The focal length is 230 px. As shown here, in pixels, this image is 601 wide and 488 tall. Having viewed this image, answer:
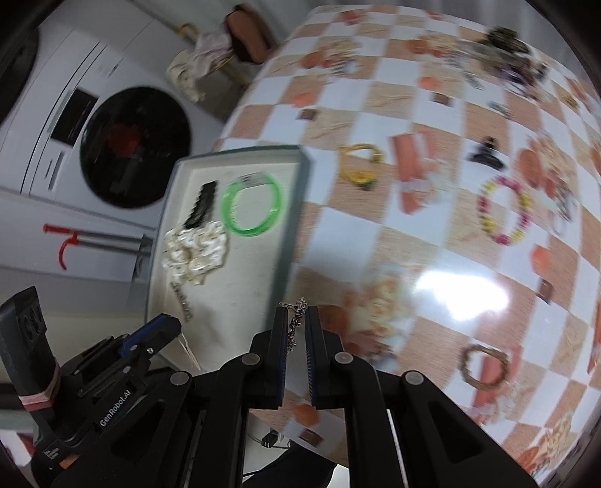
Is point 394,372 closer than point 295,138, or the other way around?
point 394,372

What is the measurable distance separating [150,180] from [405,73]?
918mm

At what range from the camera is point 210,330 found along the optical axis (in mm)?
273

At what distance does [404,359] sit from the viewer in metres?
0.18

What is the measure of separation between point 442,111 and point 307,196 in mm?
200

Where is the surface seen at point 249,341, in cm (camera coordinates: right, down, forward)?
(-5.1, 9.7, 24.9)

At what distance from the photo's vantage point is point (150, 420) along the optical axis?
0.04 metres

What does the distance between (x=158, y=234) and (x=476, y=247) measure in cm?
39.7

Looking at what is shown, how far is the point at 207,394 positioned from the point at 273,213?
0.669 feet

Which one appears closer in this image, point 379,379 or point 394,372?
point 379,379

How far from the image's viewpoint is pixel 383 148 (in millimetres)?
218

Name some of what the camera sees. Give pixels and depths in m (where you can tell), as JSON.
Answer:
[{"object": "small black clip", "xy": [486, 151]}, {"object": "yellow bracelet", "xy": [360, 165]}, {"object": "thin silver chain", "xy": [295, 322]}, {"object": "brown beaded bracelet", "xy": [484, 366]}, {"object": "checkered tablecloth", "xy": [443, 262], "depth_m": 0.182}]

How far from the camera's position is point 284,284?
235 millimetres

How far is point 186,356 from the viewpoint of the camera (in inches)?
11.42

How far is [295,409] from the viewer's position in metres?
0.22

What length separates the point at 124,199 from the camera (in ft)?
2.29

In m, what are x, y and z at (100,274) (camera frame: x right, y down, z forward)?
(-0.805, 0.077, 0.705)
